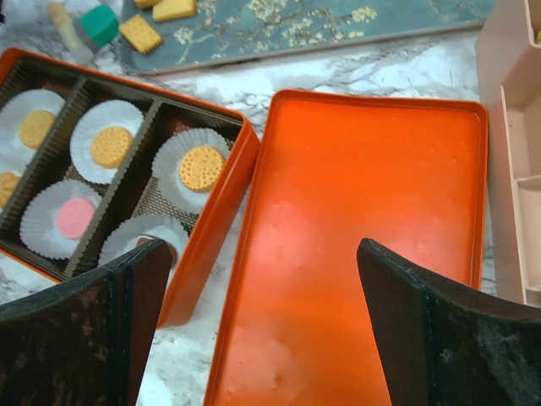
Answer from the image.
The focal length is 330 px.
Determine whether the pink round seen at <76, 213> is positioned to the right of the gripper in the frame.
no
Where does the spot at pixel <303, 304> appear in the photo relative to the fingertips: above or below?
below
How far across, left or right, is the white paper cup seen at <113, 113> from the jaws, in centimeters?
left: 17.4 cm
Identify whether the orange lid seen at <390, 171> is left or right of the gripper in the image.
right
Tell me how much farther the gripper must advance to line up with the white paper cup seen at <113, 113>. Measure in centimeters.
24.1 cm
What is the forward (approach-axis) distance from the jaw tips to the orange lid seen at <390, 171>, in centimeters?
14.2 cm
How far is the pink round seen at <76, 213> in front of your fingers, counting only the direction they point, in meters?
0.140 m
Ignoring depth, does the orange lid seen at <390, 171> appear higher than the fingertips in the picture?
yes
